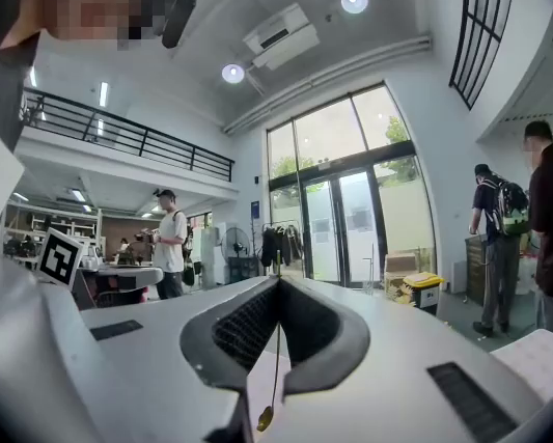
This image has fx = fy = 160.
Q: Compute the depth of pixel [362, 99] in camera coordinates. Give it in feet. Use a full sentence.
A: As far as I can tell, pixel [362, 99] is 8.6 ft from the camera.
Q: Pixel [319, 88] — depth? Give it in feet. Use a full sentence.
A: Measured from the camera, pixel [319, 88] is 9.5 ft away.
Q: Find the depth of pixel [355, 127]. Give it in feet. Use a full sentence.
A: From where the picture was taken, pixel [355, 127] is about 9.1 ft away.
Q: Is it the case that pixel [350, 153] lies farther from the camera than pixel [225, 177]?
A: no
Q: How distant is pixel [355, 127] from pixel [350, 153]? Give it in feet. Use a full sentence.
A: A straight line from pixel [350, 153] to pixel [355, 127] would be 2.1 ft long.
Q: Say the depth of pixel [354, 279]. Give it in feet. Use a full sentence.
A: Pixel [354, 279] is at a depth of 9.1 ft.
